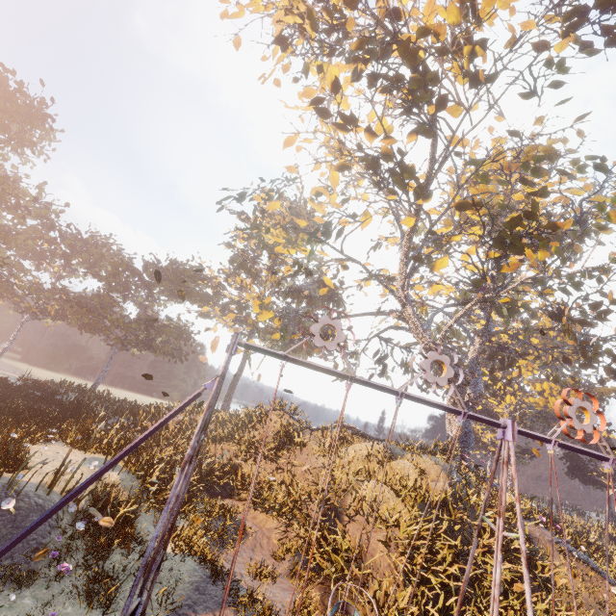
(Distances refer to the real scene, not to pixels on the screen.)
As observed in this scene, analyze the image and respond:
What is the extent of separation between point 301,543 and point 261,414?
1060cm

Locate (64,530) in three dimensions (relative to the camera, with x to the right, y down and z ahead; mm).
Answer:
(-6610, 6036, 8344)

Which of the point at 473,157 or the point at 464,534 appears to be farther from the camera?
the point at 473,157

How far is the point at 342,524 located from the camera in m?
11.6

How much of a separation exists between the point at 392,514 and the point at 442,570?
2.56m

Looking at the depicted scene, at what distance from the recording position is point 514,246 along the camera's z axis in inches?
568

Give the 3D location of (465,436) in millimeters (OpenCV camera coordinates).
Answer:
(11137, 9093, 21797)

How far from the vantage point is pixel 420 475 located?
15102mm

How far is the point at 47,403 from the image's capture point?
66.8ft

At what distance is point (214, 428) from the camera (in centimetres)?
2172

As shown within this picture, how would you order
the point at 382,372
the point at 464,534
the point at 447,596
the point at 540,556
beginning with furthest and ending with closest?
1. the point at 382,372
2. the point at 540,556
3. the point at 464,534
4. the point at 447,596

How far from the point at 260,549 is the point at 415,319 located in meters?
14.1

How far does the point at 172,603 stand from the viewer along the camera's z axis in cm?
751

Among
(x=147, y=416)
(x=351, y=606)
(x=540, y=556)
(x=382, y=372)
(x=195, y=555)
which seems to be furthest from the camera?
(x=382, y=372)

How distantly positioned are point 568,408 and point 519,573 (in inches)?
347

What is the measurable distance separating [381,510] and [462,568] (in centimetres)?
328

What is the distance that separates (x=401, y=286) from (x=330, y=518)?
44.6ft

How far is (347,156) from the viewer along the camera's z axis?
57.2 ft

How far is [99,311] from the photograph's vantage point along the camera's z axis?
3534 cm

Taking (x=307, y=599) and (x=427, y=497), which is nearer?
(x=307, y=599)

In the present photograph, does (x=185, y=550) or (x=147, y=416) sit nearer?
(x=185, y=550)

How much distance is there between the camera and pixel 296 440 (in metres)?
18.3

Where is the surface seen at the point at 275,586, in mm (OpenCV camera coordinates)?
(-1043, 9012, 9961)
